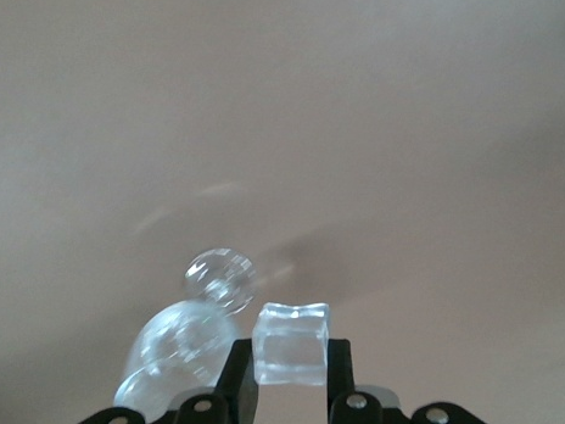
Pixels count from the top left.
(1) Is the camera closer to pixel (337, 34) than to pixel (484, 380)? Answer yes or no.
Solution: Yes.
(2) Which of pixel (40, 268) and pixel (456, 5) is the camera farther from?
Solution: pixel (40, 268)
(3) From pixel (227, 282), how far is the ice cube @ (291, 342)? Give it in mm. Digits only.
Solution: 341
